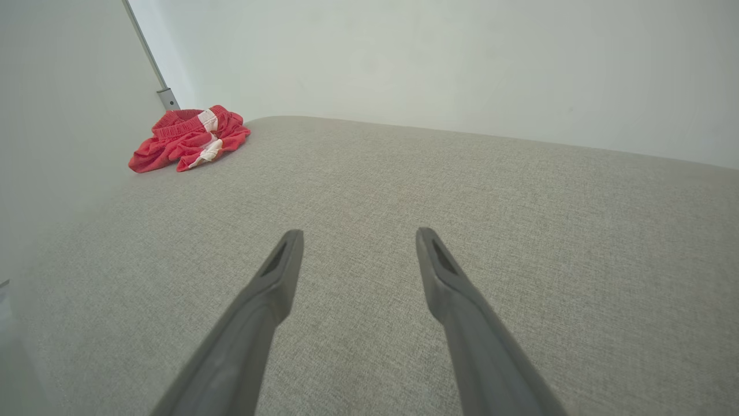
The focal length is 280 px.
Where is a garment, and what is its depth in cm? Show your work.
Position in the image: (187, 138)
Opposite edges: (141, 144), (250, 132)
Apparent size = sqrt((250 - 141)^2 + (144 - 132)^2) = 110 px
Real size: about 16.9 cm
Depth = focal length * real size / apparent size = 280 * 16.9 / 110 = 43.0 cm
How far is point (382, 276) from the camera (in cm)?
19.4
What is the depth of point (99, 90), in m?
0.779
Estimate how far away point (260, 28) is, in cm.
68.9
